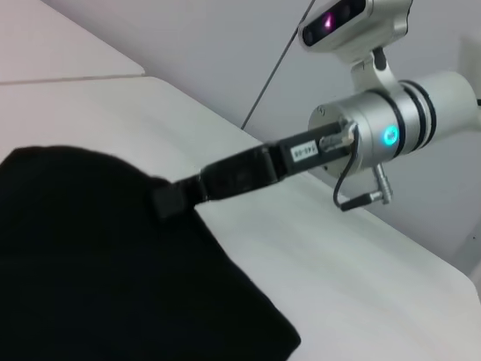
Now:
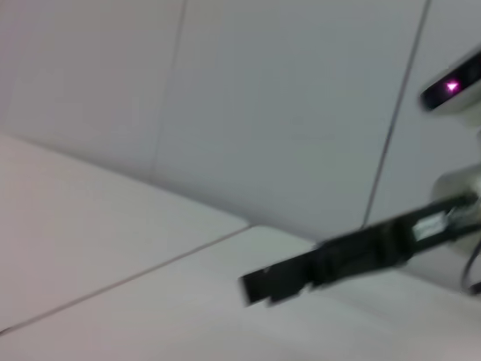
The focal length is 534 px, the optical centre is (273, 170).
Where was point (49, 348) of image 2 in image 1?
out of view
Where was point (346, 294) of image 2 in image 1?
[221, 155]
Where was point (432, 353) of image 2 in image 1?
[281, 216]
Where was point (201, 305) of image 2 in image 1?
[80, 126]
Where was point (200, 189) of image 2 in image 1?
[101, 25]
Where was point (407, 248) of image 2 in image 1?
moved
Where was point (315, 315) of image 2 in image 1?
[188, 163]
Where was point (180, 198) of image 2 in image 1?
[78, 28]
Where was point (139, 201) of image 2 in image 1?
[32, 17]
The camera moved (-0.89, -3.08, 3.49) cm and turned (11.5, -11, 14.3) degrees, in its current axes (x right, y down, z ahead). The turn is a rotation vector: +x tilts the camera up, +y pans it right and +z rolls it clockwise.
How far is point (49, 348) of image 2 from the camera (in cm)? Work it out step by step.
Same point in image 1: out of view, so can't triangulate
Depth ≈ 41.4 cm
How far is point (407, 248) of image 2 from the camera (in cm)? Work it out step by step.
Same point in image 1: it moved, so can't triangulate
Depth ≈ 35.8 cm
